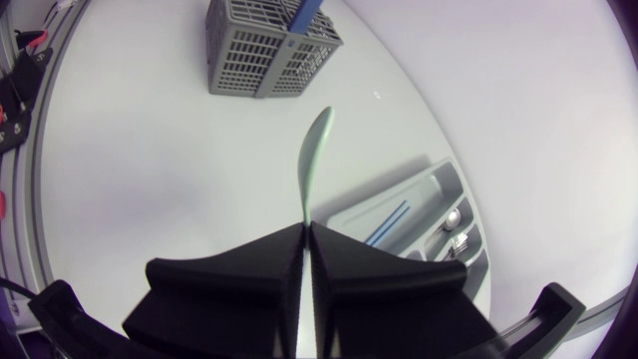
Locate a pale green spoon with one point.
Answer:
(314, 159)

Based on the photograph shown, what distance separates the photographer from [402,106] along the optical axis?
1.726ft

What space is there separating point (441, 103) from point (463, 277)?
2.360 ft

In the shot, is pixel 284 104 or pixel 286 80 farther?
pixel 284 104

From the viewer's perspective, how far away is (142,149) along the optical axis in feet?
0.649

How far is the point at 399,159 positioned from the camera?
414 millimetres

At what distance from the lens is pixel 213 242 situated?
202 millimetres

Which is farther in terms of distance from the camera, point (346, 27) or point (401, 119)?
point (346, 27)

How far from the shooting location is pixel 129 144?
19.1 cm

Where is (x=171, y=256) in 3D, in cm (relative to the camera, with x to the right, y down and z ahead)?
(-13.1, 8.4, 17.4)

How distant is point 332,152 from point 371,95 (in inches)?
8.51

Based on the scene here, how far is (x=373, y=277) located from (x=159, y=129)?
10.43 inches

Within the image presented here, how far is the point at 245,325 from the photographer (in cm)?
3.1

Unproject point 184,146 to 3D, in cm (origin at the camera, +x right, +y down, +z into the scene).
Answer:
(-14.0, -2.5, 22.6)

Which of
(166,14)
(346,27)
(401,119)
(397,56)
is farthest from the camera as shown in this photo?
(397,56)

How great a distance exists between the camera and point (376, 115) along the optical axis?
44.0 centimetres

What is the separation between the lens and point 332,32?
0.851 ft

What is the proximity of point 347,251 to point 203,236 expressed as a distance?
0.185m
